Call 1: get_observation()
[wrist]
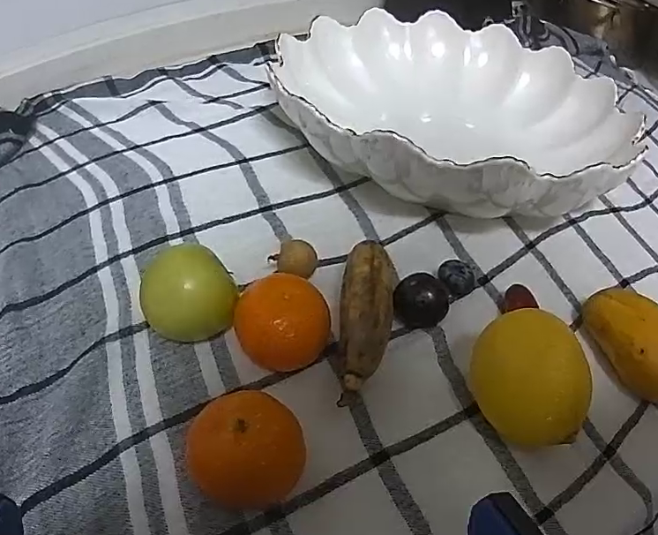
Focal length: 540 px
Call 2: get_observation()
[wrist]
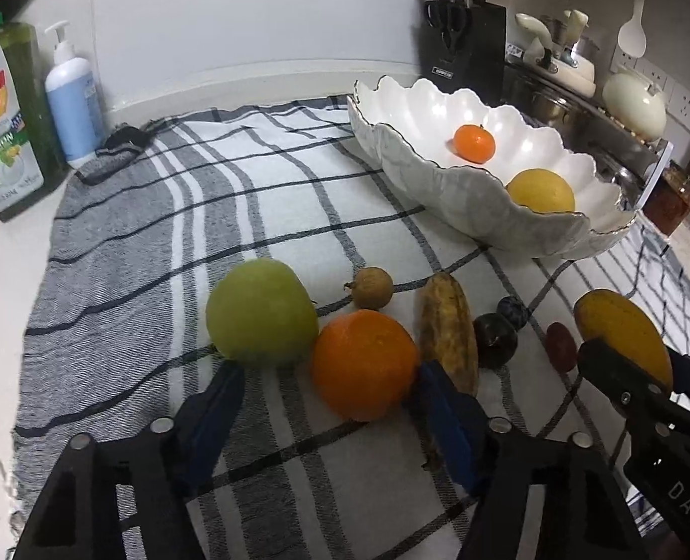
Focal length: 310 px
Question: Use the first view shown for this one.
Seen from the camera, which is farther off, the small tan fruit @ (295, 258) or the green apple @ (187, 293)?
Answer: the small tan fruit

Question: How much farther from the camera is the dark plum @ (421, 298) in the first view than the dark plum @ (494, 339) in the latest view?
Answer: 13.2 centimetres

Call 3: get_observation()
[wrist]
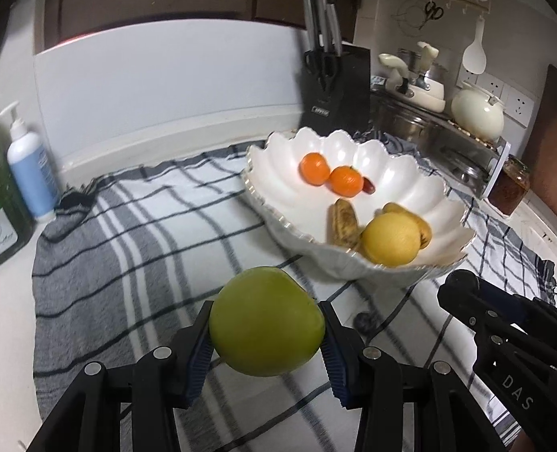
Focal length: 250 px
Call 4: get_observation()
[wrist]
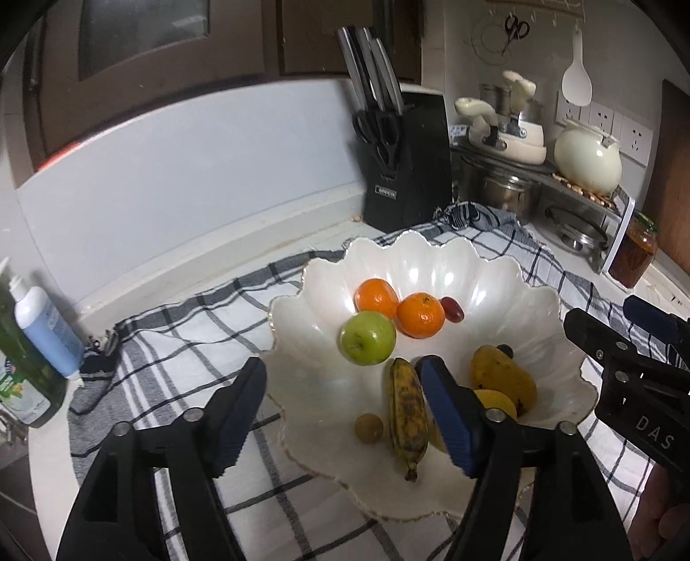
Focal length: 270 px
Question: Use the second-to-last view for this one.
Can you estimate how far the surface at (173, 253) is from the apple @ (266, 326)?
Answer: 18.9 centimetres

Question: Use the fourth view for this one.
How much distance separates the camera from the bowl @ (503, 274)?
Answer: 26.9 centimetres

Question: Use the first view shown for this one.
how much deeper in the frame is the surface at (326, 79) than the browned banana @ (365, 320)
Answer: 19.2 centimetres

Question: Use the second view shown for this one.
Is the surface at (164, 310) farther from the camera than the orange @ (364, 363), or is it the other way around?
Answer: the surface at (164, 310)

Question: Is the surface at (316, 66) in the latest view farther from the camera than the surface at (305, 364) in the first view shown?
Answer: yes

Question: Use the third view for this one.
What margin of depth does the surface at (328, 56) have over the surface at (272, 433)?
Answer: 24.7 centimetres

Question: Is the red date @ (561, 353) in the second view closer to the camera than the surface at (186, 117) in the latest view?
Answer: yes

